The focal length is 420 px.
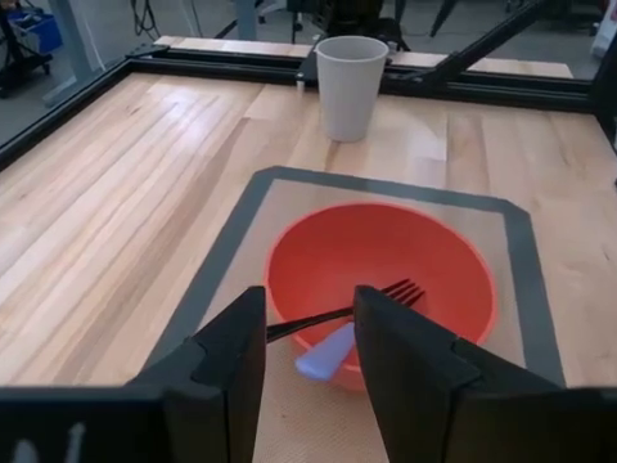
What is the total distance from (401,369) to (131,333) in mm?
300

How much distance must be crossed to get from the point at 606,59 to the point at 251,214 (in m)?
0.52

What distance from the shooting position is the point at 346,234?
343mm

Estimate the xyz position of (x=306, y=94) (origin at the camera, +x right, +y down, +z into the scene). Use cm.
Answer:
(-0.4, -21.3, 65.0)

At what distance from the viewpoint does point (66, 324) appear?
328 mm

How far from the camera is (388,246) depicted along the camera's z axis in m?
0.35

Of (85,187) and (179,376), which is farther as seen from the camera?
(85,187)

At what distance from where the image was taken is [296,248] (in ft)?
1.04

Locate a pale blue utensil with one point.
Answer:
(325, 353)

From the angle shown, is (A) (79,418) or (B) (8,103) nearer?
(A) (79,418)

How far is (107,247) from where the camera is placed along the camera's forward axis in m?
0.40

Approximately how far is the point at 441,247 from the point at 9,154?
0.53 metres

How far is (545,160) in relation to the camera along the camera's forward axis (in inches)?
20.68

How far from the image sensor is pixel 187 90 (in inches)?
25.97

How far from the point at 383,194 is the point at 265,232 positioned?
0.14 m

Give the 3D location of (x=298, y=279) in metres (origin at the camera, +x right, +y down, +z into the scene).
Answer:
(-0.008, 0.037, 0.323)

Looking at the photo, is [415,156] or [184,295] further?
[415,156]

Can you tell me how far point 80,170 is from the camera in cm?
48.9
